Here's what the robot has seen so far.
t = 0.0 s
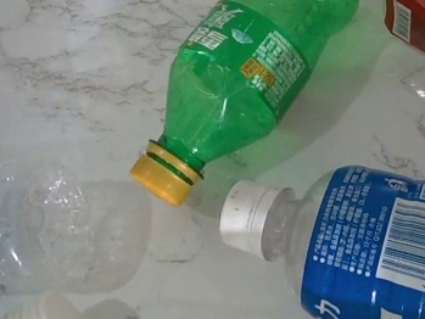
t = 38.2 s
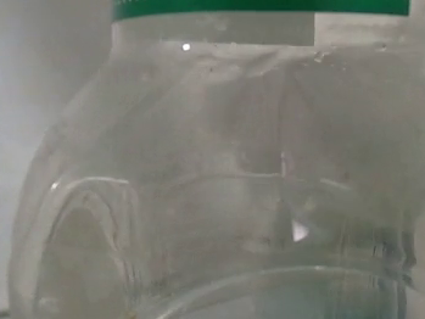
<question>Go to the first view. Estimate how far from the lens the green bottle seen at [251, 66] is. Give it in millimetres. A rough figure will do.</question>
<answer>Roughly 218 millimetres</answer>
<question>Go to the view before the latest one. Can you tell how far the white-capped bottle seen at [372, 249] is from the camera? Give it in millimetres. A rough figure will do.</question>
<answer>Roughly 156 millimetres</answer>
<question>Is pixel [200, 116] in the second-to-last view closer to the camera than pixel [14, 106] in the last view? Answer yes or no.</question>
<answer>Yes</answer>
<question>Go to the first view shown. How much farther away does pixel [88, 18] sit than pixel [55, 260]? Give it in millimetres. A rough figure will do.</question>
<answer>Roughly 77 millimetres</answer>
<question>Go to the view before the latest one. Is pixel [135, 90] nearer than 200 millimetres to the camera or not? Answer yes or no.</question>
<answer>No</answer>
